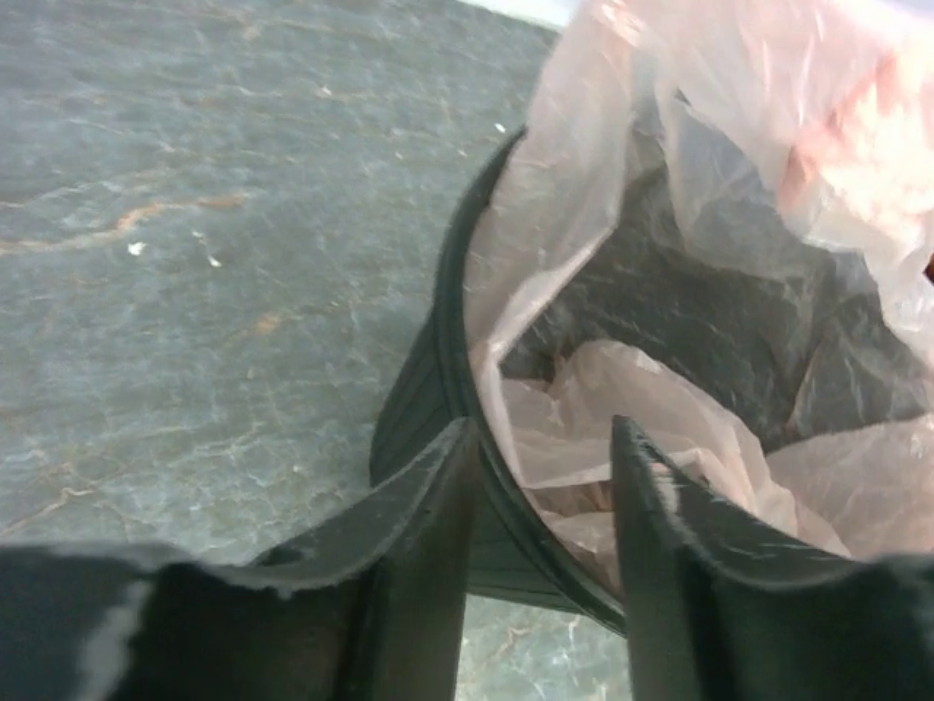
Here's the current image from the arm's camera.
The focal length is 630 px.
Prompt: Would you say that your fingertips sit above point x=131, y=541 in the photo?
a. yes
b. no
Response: a.

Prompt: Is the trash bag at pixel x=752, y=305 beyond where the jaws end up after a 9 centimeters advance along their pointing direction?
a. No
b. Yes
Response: b.

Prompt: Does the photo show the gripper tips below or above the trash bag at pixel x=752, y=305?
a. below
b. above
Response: a.

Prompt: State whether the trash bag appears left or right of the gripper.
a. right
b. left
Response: a.

